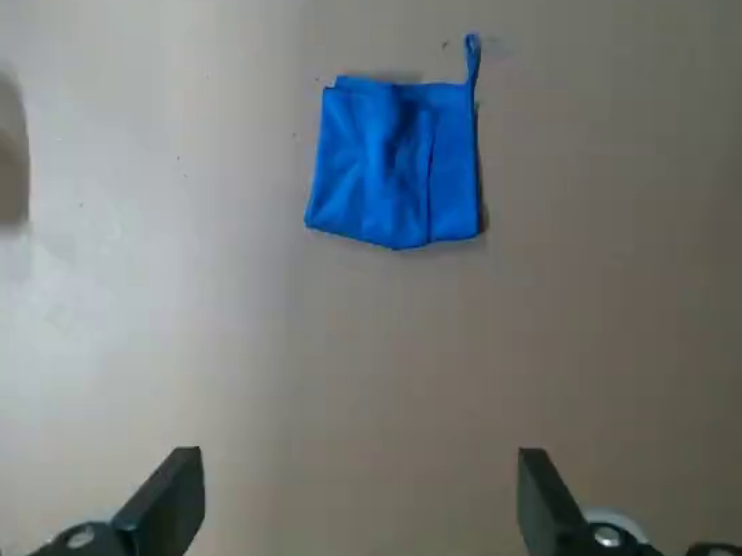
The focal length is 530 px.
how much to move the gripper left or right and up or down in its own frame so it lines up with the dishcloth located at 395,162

9mm to the right and 112mm up

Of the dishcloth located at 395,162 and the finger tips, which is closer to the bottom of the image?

the finger tips

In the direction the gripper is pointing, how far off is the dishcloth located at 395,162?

approx. 353mm

